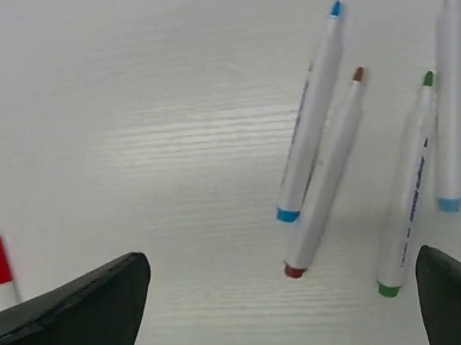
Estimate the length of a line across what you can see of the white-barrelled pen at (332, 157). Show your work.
True size ≈ 11.5 cm
Opposite edges: (292, 276), (363, 69)
Size in pixels = √((363 - 292)² + (276 - 69)²) = 219 px
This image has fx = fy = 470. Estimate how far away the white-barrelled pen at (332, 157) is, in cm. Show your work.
Depth = focal length · true size / size in pixels = 470 · 11.5 / 219 = 24.7 cm
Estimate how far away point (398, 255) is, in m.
0.241
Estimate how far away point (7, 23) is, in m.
0.274
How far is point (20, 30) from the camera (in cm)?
27.2
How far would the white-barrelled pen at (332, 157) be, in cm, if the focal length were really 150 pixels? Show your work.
Depth = focal length · true size / size in pixels = 150 · 11.5 / 219 = 7.9 cm
